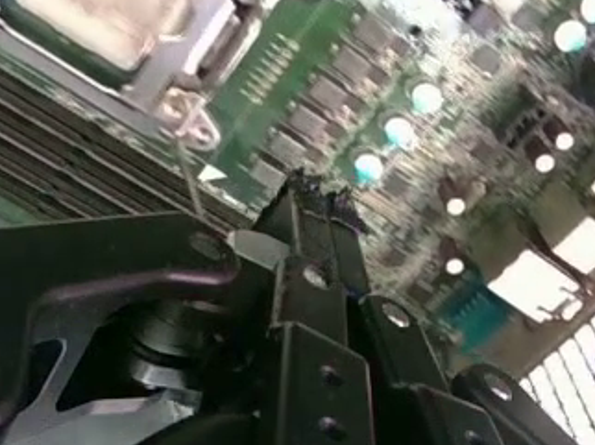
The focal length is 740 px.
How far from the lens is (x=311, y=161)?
228mm

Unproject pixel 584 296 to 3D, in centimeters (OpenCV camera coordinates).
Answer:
(8.4, 2.2, 21.8)

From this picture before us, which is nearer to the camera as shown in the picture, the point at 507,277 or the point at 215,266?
the point at 215,266

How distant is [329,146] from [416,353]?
4.66 inches

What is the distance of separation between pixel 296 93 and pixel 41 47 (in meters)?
0.073

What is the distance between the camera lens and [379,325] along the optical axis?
0.391 feet

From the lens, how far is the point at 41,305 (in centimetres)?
8.2

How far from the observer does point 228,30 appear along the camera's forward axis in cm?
20.4

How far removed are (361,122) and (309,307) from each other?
0.120 meters

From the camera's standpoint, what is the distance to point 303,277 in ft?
0.389

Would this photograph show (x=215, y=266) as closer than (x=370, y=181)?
Yes

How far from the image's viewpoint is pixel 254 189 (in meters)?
0.233

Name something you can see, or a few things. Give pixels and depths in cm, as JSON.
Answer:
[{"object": "flat silver cpu cover", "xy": [228, 32], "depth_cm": 20.4}]

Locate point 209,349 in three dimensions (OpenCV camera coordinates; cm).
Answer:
(-1.3, 1.9, 11.0)

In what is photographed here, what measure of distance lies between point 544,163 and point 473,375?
11.6 cm

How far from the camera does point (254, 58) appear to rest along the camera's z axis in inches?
8.34

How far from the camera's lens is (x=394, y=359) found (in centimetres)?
11.0
